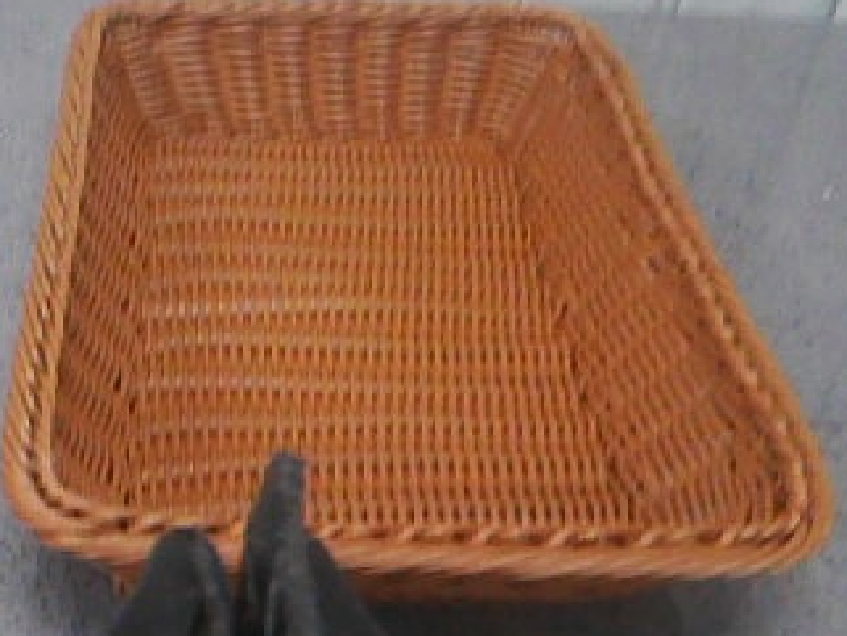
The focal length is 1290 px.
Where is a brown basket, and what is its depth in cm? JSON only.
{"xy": [389, 241], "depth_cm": 55.5}
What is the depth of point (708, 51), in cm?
74.0
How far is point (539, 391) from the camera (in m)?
0.480
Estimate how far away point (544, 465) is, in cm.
44.9
